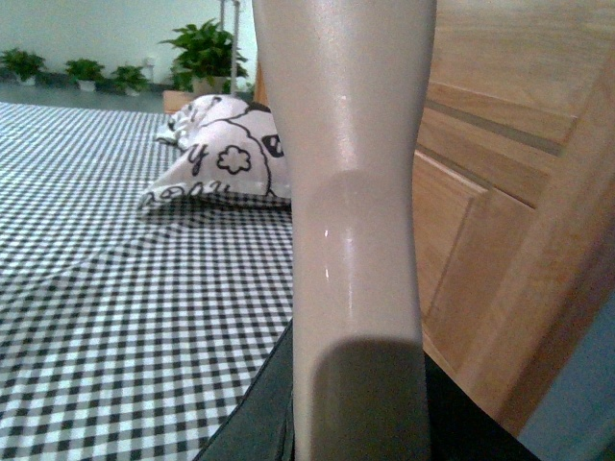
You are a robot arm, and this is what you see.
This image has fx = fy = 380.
Q: Of the point at (130, 184) and the point at (547, 139), which is a longer way from the camera?
A: point at (130, 184)
Q: what is distance of the point at (503, 418) to the camera
In cm, please.
A: 39.9
Q: Not the pixel distance, the real one: how far is the point at (503, 418) from the point at (366, 288)? In cm, please.
A: 42.6
Q: From where this photo was taken, how far away is the point at (163, 242)? In cm, please.
A: 65.1
Q: Could you figure out which of the point at (211, 424) and the point at (340, 120) is farther away?
A: point at (211, 424)
Q: Could you tell me how far apart the point at (340, 120) and the point at (163, 242) really are? In cm, please.
A: 62.9
Q: Estimate how far from the lens the point at (366, 288) is. In cm, please.
A: 6.8
Q: Please give distance of the point at (130, 184) from the point at (211, 424). In cm, please.
A: 61.6
